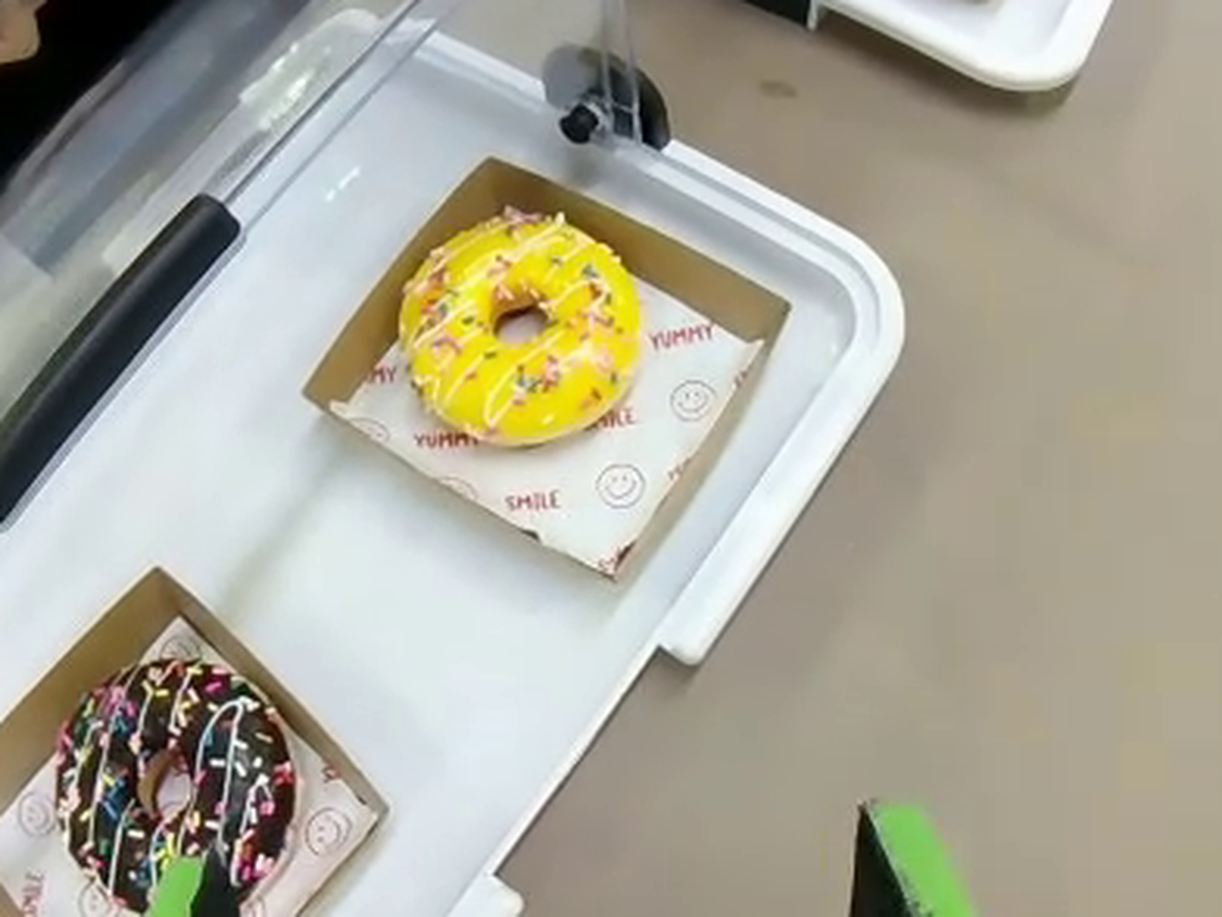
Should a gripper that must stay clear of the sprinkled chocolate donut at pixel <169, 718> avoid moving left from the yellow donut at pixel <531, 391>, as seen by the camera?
yes

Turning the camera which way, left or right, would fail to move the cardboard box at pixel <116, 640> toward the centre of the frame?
right

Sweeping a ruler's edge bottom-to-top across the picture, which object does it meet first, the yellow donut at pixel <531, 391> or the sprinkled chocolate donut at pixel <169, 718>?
the sprinkled chocolate donut

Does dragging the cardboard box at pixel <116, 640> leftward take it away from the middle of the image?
yes

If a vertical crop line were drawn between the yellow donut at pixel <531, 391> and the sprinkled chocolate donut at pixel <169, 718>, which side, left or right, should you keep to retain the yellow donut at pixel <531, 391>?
right

